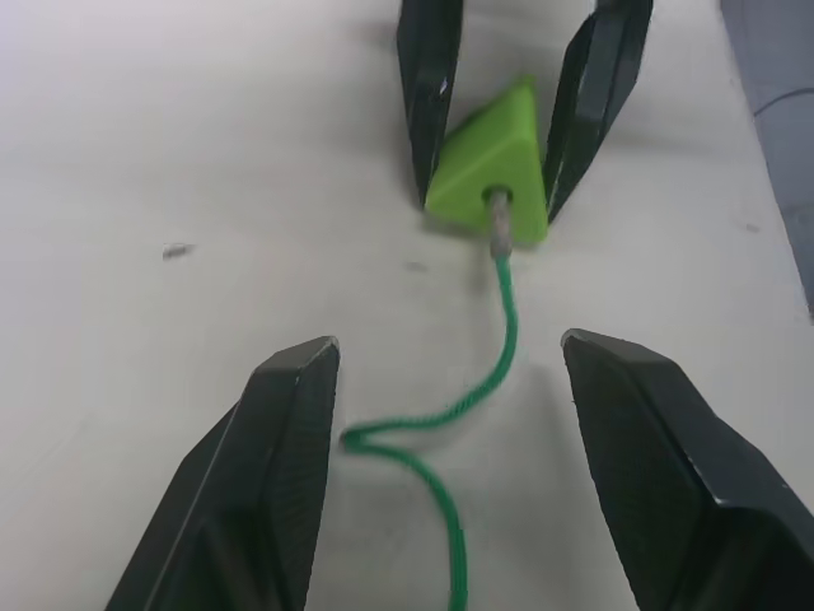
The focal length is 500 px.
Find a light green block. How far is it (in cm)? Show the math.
Position in the image: (492, 152)
Endpoints: (437, 170), (540, 159)
Size in the image = sqrt((540 - 437)^2 + (170 - 159)^2) = 104 px
Physical size: about 2.6 cm
Distance from the camera = focal length * physical size / size in the image = 500 * 2.6 / 104 = 12.5 cm
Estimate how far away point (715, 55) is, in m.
0.178
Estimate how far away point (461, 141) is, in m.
0.128
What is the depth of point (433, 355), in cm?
11.1
